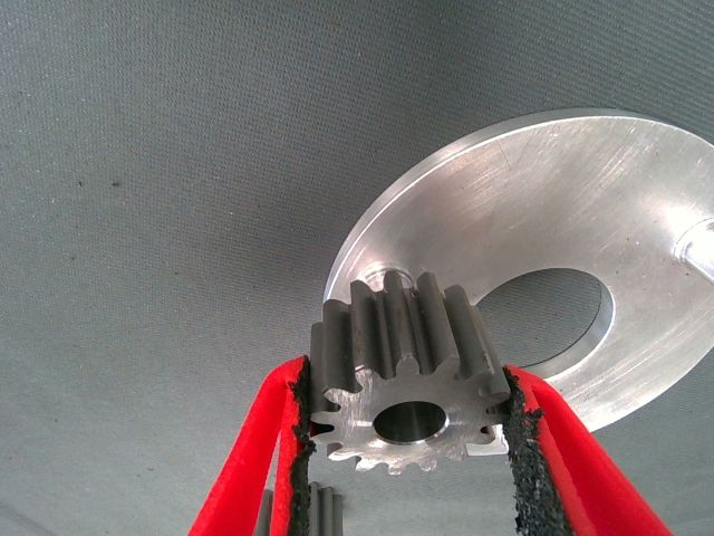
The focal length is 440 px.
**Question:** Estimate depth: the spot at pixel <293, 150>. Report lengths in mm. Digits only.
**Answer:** 106

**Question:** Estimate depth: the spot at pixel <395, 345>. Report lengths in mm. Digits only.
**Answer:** 79

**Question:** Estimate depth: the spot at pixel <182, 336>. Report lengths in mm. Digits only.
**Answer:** 137

